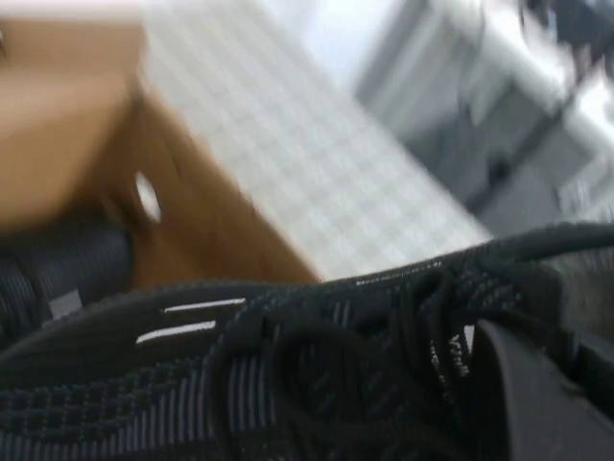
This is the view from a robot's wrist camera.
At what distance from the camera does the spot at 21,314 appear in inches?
about 14.1 inches

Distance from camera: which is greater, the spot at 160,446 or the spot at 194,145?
the spot at 194,145

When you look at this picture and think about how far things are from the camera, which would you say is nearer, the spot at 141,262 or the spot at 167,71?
the spot at 141,262

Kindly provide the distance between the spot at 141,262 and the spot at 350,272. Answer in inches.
about 7.7 inches

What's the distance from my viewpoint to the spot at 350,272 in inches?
about 21.6 inches

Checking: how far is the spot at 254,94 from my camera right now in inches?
about 26.2 inches

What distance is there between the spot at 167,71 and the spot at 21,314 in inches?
about 13.8 inches

